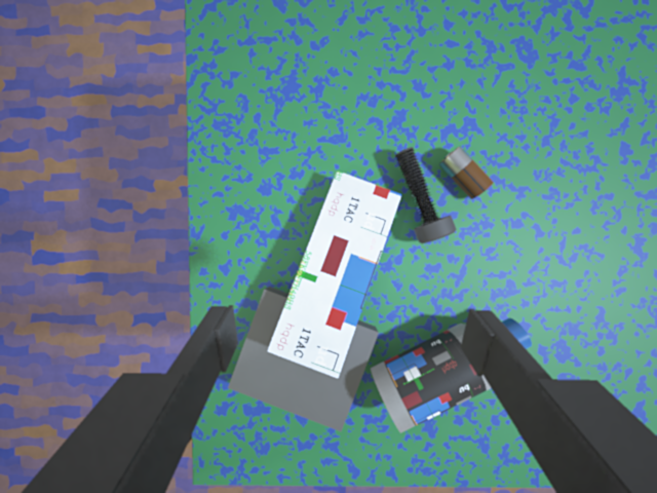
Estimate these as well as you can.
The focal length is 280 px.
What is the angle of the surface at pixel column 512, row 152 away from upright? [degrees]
90°.

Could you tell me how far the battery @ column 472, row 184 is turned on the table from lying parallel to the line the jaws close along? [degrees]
46°.

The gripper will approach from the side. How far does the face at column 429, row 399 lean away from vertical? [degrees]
88°.

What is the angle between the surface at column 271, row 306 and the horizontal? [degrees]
0°.

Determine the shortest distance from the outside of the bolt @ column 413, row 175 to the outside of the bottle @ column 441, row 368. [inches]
3 inches.

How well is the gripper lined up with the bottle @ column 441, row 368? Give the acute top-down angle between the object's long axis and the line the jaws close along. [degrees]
28°.

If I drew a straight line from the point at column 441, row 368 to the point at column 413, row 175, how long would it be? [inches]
7 inches.

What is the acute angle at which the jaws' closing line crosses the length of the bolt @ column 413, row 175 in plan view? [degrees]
68°.

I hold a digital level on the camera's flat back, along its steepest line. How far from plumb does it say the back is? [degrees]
88°.

